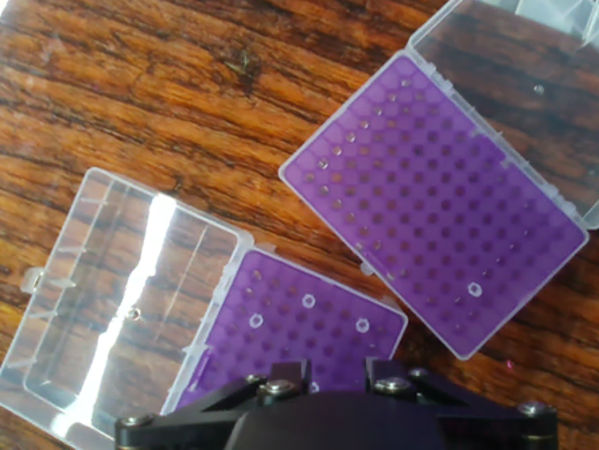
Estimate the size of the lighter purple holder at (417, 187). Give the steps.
Real size: about 12.2 cm
Edge pixels: (342, 107), (528, 299)
Size in pixels = sqrt((528 - 342)^2 + (299 - 107)^2) = 267 px
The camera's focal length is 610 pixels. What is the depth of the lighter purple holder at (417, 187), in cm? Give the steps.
Depth = focal length * real size / size in pixels = 610 * 12.2 / 267 = 27.9 cm
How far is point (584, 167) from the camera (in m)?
0.320
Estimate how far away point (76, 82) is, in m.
0.320
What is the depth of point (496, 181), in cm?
27.6
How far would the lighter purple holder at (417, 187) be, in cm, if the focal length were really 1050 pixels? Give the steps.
Depth = focal length * real size / size in pixels = 1050 * 12.2 / 267 = 48.0 cm
